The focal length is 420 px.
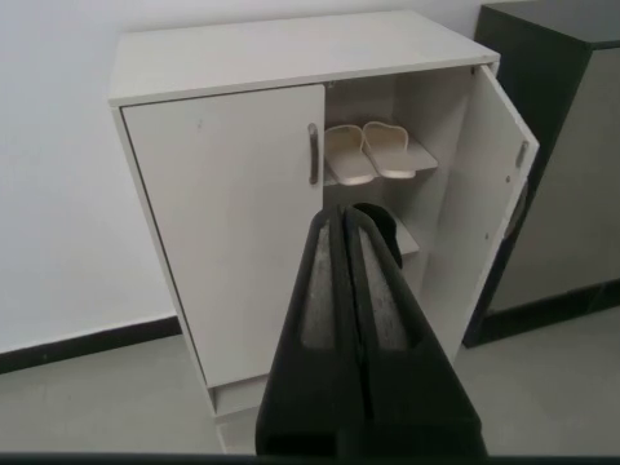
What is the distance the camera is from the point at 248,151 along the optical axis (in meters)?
0.631

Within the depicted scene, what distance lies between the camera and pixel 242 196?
26.75 inches

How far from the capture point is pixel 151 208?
63.7 centimetres

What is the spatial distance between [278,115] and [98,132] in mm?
469

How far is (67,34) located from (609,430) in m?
1.560

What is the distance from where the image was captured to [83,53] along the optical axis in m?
0.777

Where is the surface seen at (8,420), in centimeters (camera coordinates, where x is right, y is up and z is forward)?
(-80.5, -50.1, 109.9)

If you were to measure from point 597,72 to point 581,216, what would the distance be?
388 mm

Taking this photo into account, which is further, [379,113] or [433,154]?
[379,113]

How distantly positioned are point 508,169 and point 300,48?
0.401 m

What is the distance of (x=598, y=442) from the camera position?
1090 mm

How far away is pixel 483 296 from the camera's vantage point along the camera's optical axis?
3.600 ft

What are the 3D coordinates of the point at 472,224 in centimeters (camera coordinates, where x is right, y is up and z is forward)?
(31.5, 1.6, 82.4)

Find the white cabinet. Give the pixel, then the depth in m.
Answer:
[283,58], 0.637 m

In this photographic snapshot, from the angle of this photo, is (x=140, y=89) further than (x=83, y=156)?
No

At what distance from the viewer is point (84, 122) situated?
0.846 metres

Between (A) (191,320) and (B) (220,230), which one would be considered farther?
(A) (191,320)

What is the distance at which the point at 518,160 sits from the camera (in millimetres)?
680
